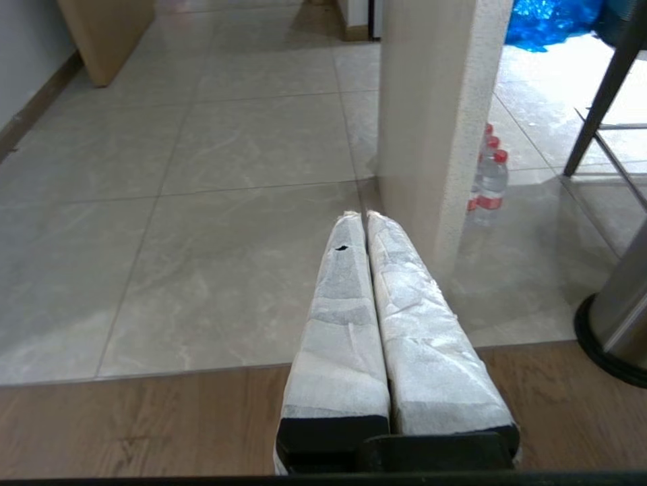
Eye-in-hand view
- the spot at [555, 333] depth (meters): 0.916
- closer one (the spot at [10, 117], the spot at [301, 23]): spot at [10, 117]
- distance camera to the spot at [89, 206] (meters): 1.295
- the spot at [60, 360] depth estimate (meters): 0.913
- point-to-point distance the spot at [60, 360]–the spot at [10, 117] (meters): 1.122
